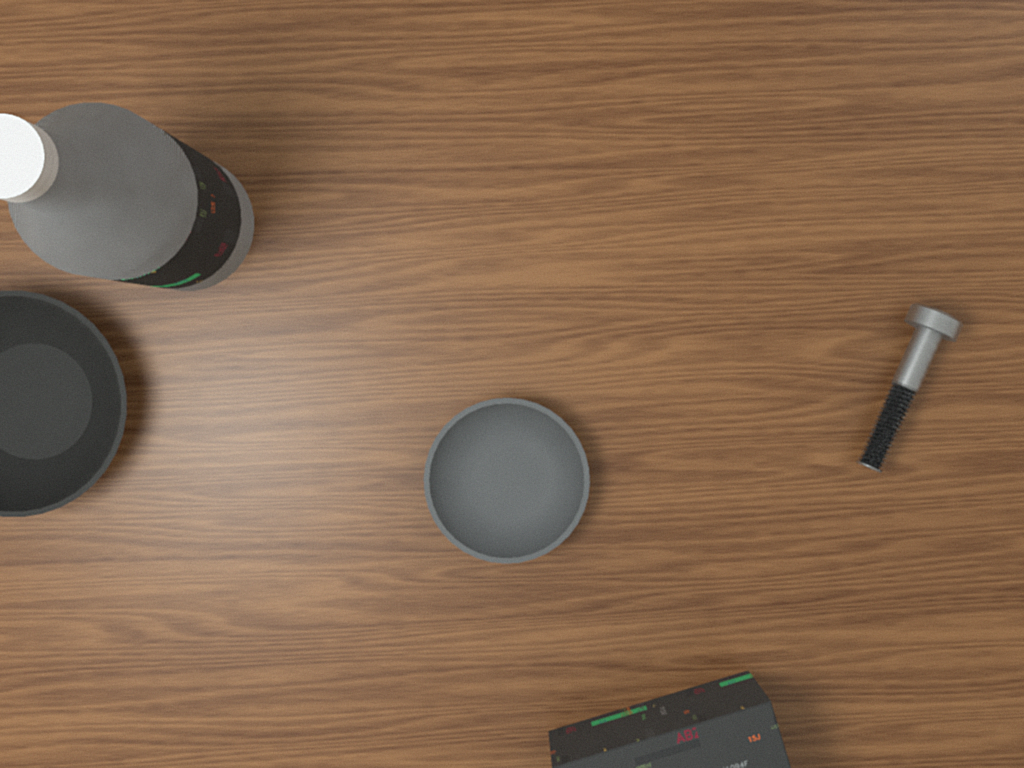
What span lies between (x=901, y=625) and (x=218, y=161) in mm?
468

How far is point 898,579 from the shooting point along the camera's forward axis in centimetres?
83.2

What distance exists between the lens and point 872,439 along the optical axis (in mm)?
813

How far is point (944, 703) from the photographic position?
83.4cm

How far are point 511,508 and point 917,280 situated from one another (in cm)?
26.3

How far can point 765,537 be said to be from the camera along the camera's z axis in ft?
2.727

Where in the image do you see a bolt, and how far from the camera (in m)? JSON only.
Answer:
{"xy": [909, 377], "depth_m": 0.806}

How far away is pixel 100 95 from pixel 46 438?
0.641 feet

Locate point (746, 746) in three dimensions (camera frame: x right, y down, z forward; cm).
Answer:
(12.2, 18.8, 76.1)

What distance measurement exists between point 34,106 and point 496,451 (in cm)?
32.4

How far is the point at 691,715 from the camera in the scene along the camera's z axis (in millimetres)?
778

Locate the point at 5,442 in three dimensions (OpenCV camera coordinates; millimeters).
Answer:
(-285, 33, 825)

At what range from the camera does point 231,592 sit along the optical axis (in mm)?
832

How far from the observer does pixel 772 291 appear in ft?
2.714

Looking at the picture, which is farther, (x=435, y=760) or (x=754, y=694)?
(x=435, y=760)

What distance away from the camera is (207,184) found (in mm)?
702
